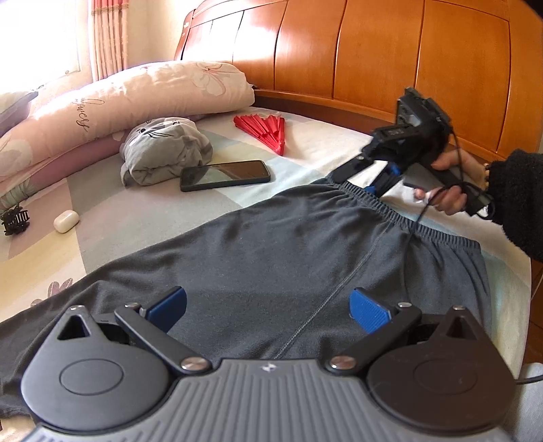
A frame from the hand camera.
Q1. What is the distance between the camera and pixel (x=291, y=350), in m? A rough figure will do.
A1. Estimated at 0.19 meters.

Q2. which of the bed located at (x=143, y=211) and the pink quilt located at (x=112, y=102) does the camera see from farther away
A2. I'd go with the pink quilt.

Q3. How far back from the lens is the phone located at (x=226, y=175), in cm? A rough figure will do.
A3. It's 44 centimeters away.

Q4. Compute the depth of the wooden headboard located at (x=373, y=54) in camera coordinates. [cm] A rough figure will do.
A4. About 54 centimeters.

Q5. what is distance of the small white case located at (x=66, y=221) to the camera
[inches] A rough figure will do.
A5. The depth is 13 inches.

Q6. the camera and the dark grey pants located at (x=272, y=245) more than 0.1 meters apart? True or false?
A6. True.

